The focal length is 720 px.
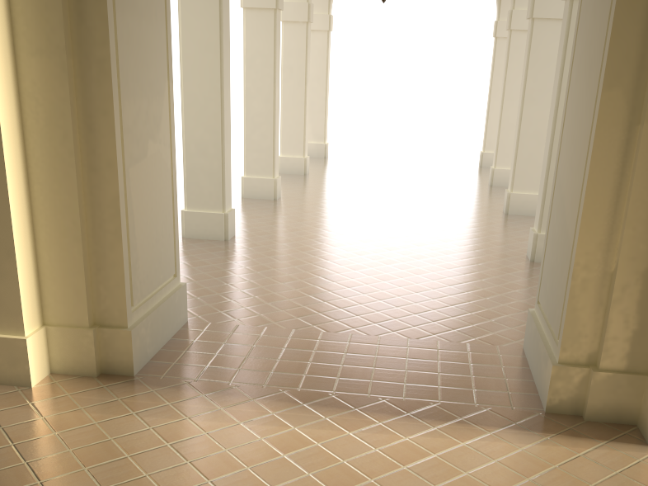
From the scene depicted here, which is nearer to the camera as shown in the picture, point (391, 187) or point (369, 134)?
point (391, 187)

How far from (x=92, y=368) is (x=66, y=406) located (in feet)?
1.93

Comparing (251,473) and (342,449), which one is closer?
(251,473)

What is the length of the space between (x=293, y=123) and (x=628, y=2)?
1377cm

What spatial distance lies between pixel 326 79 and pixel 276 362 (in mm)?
16462

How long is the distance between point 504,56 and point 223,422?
18.0m

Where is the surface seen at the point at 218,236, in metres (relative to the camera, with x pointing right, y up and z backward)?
(-1.62, 0.09, -11.31)

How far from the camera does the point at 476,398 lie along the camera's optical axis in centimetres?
600

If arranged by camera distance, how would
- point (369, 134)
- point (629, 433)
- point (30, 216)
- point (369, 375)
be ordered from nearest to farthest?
point (629, 433), point (30, 216), point (369, 375), point (369, 134)

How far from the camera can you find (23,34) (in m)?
5.63

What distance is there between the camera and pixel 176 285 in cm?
741

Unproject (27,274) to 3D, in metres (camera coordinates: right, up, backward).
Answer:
(-2.39, -0.26, -5.89)

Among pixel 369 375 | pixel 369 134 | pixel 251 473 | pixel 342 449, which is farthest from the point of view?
pixel 369 134

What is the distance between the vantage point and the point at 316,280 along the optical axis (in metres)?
9.35

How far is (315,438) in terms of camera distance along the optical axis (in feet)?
17.1

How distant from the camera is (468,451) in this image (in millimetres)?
5091

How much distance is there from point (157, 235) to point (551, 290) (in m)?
3.61

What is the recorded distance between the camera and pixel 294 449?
16.6 feet

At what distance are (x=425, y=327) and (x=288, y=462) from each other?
3217 mm

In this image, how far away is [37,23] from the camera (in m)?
5.60

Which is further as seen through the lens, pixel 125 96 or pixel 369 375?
pixel 369 375

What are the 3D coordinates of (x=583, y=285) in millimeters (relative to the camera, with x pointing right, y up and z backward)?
(2007, -332, -5558)

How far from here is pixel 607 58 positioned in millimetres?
5199
